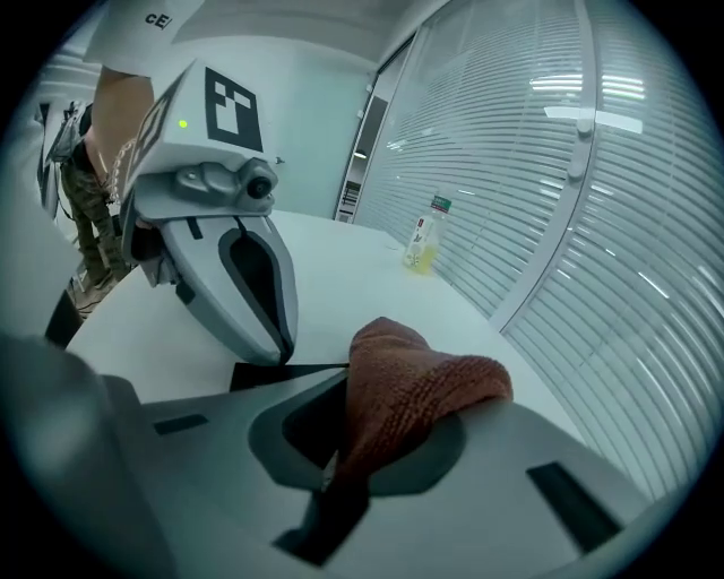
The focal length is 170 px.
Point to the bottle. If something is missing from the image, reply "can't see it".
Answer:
[423, 244]
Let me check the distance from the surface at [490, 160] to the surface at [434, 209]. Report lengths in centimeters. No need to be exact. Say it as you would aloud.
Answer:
Twenty-three centimetres
